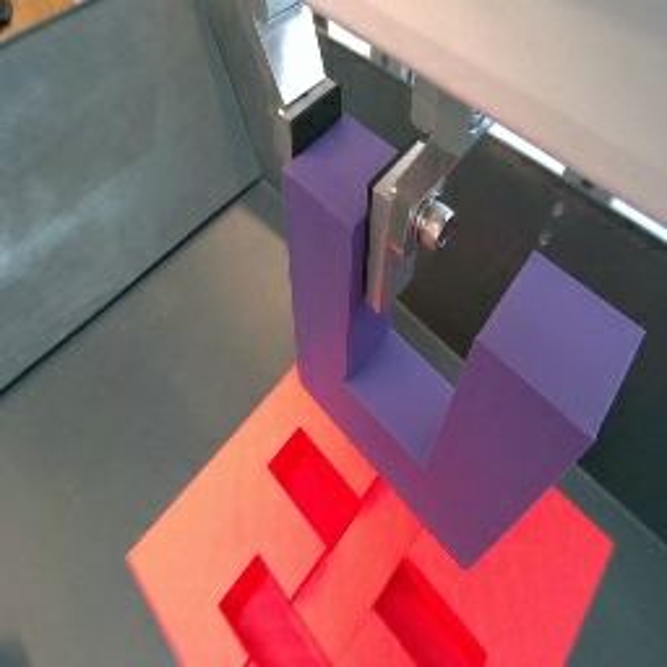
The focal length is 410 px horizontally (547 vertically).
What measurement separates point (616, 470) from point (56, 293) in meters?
0.53

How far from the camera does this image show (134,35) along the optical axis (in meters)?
0.45

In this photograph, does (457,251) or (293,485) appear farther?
(457,251)

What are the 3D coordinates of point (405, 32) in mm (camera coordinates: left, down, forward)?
(-15, -42, 76)

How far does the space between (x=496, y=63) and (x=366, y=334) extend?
0.11 m

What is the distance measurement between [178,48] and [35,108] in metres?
0.16

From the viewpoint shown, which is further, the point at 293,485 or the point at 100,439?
the point at 100,439

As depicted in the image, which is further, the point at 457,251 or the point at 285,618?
the point at 457,251

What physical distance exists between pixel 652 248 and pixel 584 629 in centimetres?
20.4

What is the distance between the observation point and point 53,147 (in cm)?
41.3

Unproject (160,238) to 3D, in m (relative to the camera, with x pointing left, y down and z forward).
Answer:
(0.188, -0.081, 0.460)

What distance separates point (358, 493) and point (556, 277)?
0.20 meters

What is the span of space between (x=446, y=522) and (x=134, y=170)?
1.413 ft

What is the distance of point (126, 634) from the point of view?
299mm

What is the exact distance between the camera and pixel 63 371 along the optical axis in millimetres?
403

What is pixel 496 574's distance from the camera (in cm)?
25.8

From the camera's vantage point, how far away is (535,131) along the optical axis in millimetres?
68

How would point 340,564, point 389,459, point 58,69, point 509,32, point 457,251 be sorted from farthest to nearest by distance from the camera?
point 58,69, point 457,251, point 340,564, point 389,459, point 509,32

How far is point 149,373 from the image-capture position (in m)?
0.40

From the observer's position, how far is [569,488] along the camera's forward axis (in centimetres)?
33.4

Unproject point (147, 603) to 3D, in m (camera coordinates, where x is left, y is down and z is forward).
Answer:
(0.137, 0.155, 0.308)

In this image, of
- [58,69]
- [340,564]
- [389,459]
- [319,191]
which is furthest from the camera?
[58,69]

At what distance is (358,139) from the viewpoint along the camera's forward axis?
0.14 m
